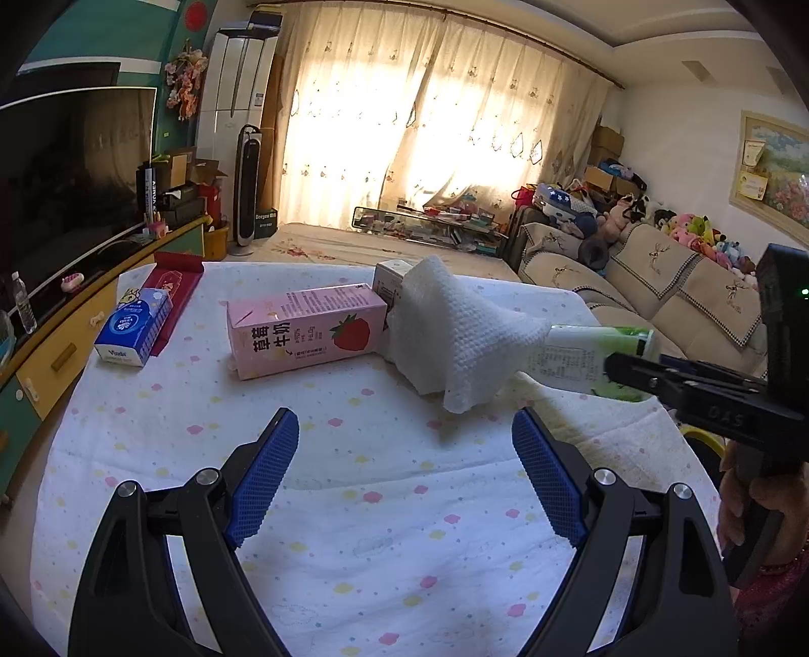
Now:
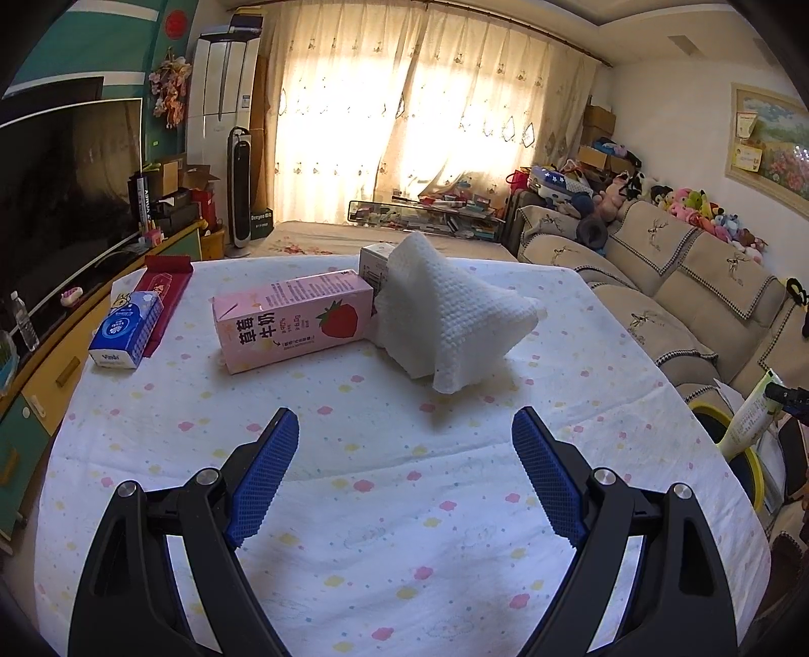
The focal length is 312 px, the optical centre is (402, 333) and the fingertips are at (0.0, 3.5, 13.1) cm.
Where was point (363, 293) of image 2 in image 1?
[377, 309]
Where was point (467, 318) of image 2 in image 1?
[479, 342]
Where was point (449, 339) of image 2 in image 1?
[462, 362]
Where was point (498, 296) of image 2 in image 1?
[509, 320]
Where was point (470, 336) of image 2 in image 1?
[481, 359]
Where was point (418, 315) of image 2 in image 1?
[430, 335]
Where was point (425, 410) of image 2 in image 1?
[432, 427]
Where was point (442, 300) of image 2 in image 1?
[456, 324]
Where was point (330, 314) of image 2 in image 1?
[344, 327]
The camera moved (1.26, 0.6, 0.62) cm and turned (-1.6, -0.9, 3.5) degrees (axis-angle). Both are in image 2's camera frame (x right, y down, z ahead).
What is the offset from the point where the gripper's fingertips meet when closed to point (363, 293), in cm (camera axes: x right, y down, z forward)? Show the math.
In image 1: (377, 309)
Lens distortion: small
Without the rotation = (377, 309) rotated by (1.6, 0.9, -3.5) degrees = (380, 302)
Shift in x = 380 - 363 = 17 px
Pixels from centre = 380 - 402 = -22 px
Depth = (focal length * move right - pixels from centre * move ahead) / shift = (312 * 1.26 - (-22) * 0.62) / 17 = (393.12 - (-13.64)) / 17 = 406.76 / 17 = 23.9 cm
Right of the camera = (x - centre x) * depth / focal length = (363 - 402) * 23.9 / 312 = -3.0 cm
Down from the camera = (y - centre y) * depth / focal length = (293 - 333) * 23.9 / 312 = -3.1 cm
From the fingertips = (right, down, depth) - fingertips = (-3.0, -3.1, 23.9) - (0.0, 3.5, 13.1) = (-3.0, -6.6, 10.8) cm
Is that point where the fingertips would close? no
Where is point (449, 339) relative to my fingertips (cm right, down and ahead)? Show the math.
In image 1: (462, 362)
Lens distortion: small
Without the rotation = (462, 362) rotated by (1.6, 0.9, -3.5) degrees = (468, 349)
Shift in x = 468 - 449 = 19 px
Pixels from centre = 468 - 402 = 66 px
Depth = (focal length * move right - pixels from centre * move ahead) / shift = (312 * 1.26 - 66 * 0.62) / 19 = (393.12 - 40.92) / 19 = 352.2 / 19 = 18.5 cm
Right of the camera = (x - centre x) * depth / focal length = (449 - 402) * 18.5 / 312 = 2.8 cm
Down from the camera = (y - centre y) * depth / focal length = (339 - 333) * 18.5 / 312 = 0.4 cm
From the fingertips = (right, down, depth) - fingertips = (2.8, 0.4, 18.5) - (0.0, 3.5, 13.1) = (2.8, -3.1, 5.4) cm
Is that point where the fingertips would close? no
